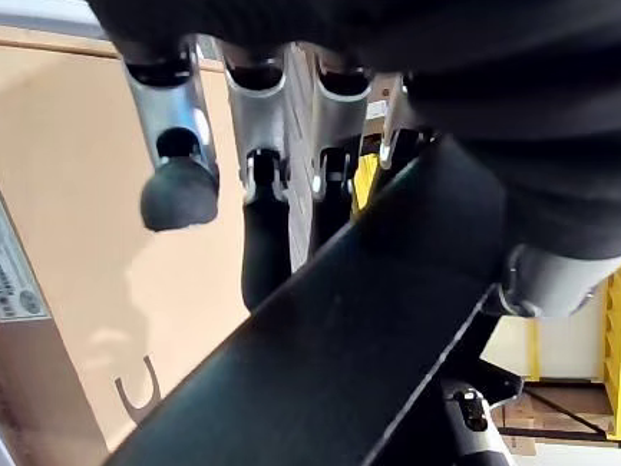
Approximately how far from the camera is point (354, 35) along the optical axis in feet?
0.236

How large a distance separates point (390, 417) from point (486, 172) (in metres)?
0.069

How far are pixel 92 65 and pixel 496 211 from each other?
0.319 metres

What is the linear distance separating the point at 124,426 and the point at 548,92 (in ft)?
1.112

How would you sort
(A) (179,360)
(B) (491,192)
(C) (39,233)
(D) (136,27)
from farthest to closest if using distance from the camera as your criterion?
(A) (179,360) > (C) (39,233) > (B) (491,192) > (D) (136,27)

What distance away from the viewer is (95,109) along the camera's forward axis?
333 mm

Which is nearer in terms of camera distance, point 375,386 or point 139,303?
point 375,386

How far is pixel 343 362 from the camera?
10.5 centimetres

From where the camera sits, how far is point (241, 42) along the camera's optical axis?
0.307 feet

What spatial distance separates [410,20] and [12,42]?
0.301 m

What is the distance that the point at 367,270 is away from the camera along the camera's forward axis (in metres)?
0.116

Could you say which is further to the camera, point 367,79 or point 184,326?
point 184,326

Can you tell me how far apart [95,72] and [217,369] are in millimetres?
306

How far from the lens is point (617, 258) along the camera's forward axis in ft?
0.317

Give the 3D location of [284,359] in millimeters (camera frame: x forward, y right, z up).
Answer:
(103, -6, -30)

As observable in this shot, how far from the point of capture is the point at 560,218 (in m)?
0.084

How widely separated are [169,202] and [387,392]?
0.074 m

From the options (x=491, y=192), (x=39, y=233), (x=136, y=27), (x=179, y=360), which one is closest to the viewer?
(x=136, y=27)

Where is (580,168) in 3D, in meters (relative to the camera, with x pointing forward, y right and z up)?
(0.068, 0.041, 0.010)

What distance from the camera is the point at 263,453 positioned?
8.8cm

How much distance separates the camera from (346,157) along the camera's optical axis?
0.146 m

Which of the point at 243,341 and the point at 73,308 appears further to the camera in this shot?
the point at 73,308

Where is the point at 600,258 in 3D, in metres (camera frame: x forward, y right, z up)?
(0.095, 0.063, -0.006)
